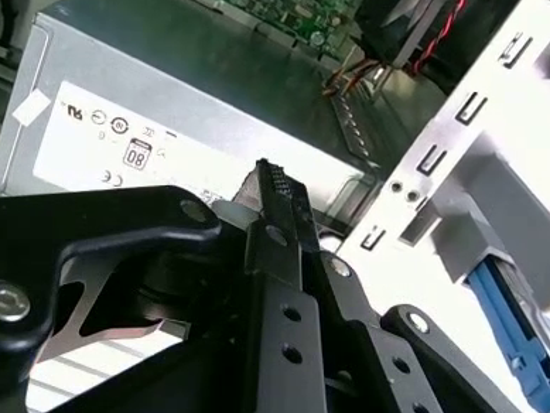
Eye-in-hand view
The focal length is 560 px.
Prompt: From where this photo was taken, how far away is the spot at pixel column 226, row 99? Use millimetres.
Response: about 210mm

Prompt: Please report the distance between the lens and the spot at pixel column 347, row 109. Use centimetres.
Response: about 28.2cm

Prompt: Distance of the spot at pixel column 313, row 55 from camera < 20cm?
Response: no

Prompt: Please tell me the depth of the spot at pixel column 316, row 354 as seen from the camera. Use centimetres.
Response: about 8.5cm

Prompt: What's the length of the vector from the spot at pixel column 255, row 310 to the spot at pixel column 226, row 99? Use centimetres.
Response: about 13.4cm

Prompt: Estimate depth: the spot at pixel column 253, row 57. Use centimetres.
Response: about 28.3cm

